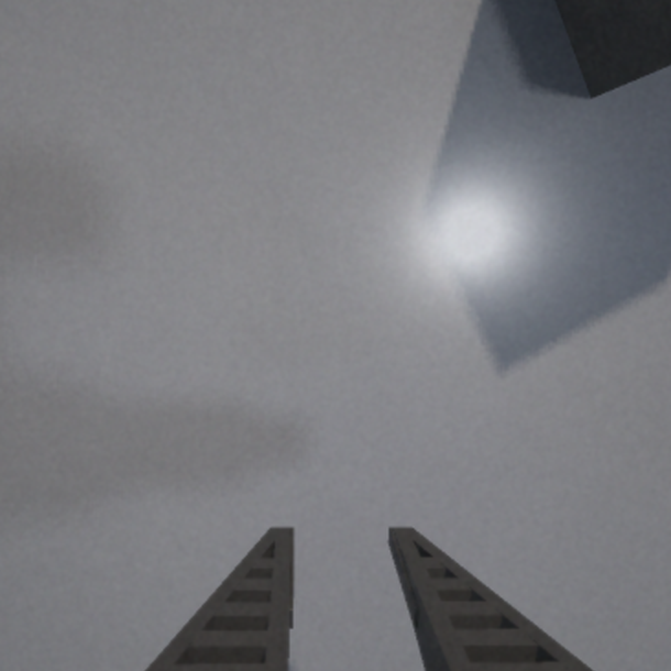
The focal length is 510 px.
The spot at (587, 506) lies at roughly 19.2 centimetres from the camera.
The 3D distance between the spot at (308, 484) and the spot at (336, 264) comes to 7.8 centimetres.
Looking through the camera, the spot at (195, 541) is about 18.0 centimetres away.
